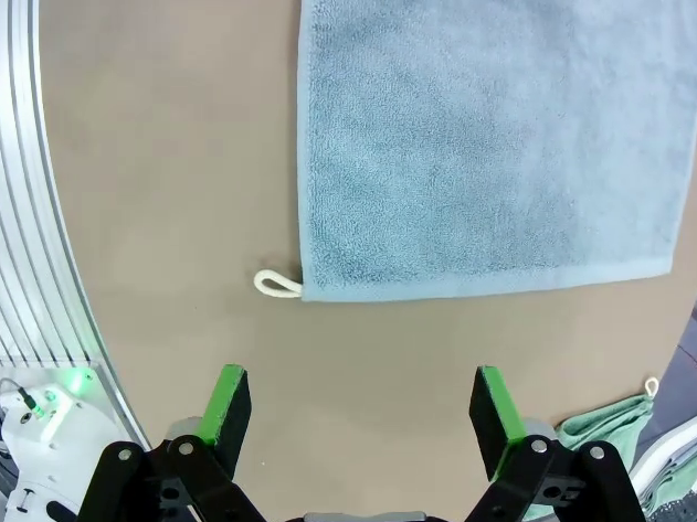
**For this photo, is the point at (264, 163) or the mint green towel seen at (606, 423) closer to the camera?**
the point at (264, 163)

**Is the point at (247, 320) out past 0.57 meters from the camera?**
nope

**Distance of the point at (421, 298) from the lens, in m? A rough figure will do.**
~0.27 meters

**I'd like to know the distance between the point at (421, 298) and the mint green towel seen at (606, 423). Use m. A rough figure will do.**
~0.32 meters

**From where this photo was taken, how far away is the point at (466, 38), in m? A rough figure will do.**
~0.20 meters

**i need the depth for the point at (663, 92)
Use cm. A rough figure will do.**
~22 centimeters

